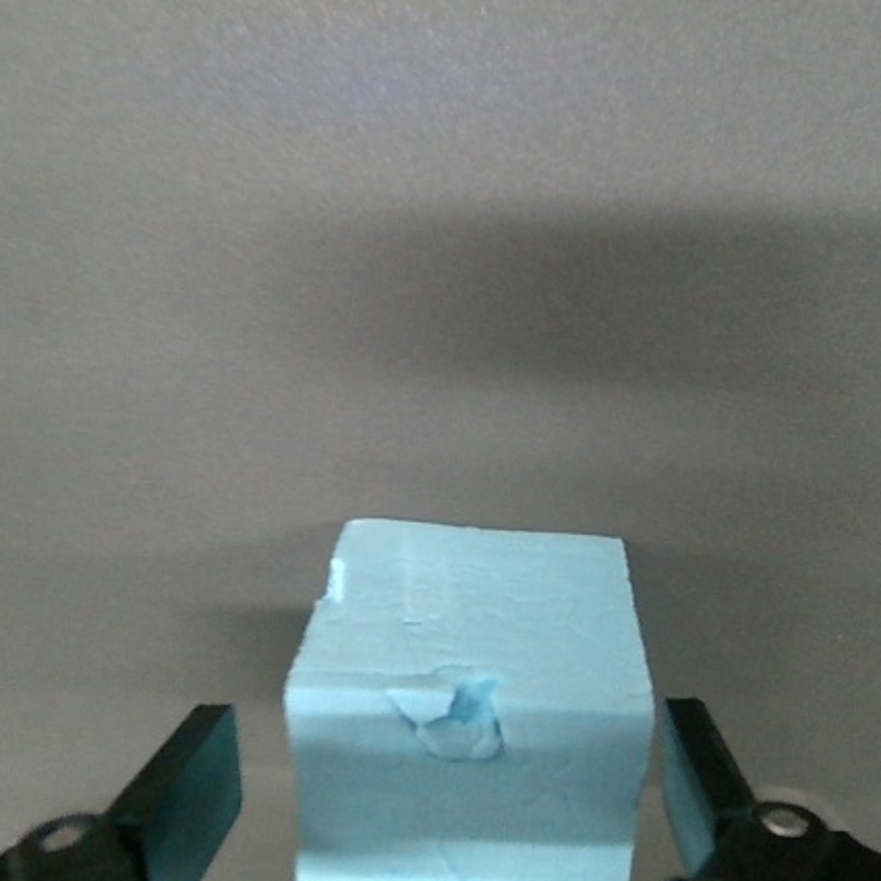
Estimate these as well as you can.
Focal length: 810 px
Question: Guess how far the block is from the lens.
Answer: around 4.8 inches

Question: What planar move lines the claw up with the block, no forward motion?
Answer: right 0.2 inches and up 1.1 inches

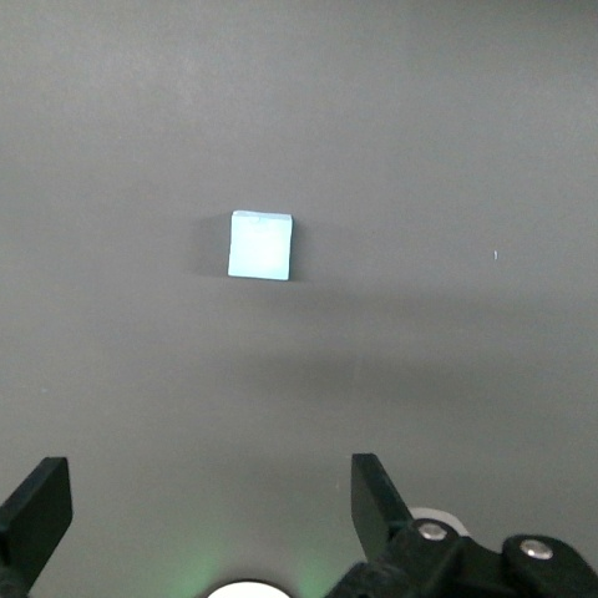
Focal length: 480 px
Question: Guess how far the block is from the lens.
Answer: around 18.3 inches

Question: What planar move lines the claw up with the block, no forward motion?
Answer: right 1.0 inches and up 4.1 inches

